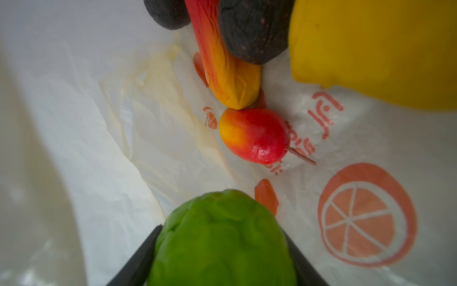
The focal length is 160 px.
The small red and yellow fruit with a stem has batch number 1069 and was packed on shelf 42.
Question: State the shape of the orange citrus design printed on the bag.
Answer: It is round, like a sliced fruit divided into segments.

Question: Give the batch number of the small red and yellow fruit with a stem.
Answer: 1069

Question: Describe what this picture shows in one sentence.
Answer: A gripper holds a green, rounded object above a pale plastic bag, with a small red and yellow fruit, a red and yellow pepper-like item, dark bumpy items and a large yellow item nearby.

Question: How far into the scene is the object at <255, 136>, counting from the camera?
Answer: The camera is 13.5cm from the object at <255, 136>.

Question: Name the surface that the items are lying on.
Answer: A whitish printed plastic bag

